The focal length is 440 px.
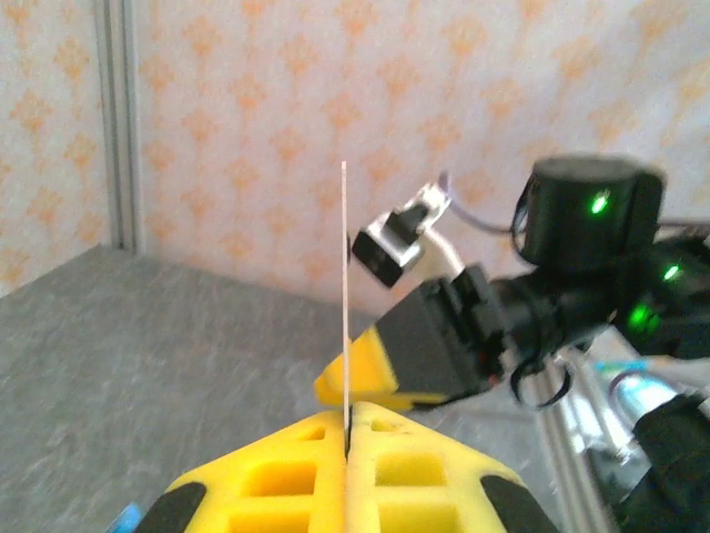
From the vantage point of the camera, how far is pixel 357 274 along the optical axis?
724 mm

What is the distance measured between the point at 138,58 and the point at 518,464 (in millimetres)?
747

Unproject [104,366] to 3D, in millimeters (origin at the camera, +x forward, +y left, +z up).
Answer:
(490, 277, -112)

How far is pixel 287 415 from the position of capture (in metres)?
0.477

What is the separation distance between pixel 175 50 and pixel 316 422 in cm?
69.2

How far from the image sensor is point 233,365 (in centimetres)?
53.1

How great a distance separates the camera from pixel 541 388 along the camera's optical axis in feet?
1.961

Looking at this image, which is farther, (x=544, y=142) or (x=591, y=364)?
(x=591, y=364)

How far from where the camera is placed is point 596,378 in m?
0.632

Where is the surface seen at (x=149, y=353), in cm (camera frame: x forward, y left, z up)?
(52.3, 24.1, -10.4)

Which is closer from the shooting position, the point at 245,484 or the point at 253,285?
the point at 245,484

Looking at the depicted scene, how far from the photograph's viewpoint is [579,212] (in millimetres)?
246

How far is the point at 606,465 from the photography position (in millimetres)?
472

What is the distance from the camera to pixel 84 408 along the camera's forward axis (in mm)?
437

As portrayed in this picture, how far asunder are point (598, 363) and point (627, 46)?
1.443 ft

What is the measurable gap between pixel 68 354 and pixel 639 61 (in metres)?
0.765

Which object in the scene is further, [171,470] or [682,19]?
[682,19]
